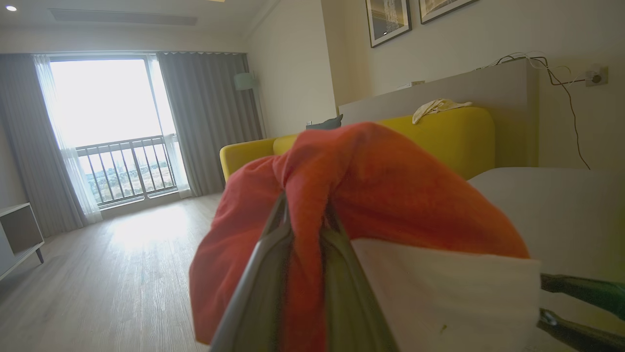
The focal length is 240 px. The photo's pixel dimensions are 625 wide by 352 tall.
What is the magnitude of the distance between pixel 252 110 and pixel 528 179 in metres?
3.539

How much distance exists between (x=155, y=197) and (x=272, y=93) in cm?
210.1

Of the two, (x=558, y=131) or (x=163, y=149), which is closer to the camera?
(x=558, y=131)

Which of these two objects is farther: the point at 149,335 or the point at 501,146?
the point at 501,146

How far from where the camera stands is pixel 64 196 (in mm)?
2468

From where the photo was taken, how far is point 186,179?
3.299 meters

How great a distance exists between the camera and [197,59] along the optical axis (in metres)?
3.326

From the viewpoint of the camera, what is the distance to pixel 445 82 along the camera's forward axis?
1496 mm

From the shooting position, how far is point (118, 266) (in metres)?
1.534

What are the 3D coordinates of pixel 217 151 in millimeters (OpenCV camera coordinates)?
(-1356, -259, 3507)

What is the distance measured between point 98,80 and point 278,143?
2.270 meters

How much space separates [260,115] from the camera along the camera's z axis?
152.62 inches

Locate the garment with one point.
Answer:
(390,190)

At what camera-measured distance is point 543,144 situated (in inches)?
50.05

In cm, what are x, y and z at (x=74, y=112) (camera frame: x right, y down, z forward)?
(-271.7, -65.6, 265.3)

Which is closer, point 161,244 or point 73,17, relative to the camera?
point 161,244

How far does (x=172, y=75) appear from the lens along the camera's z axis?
3.156 metres

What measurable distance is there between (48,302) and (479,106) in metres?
2.623
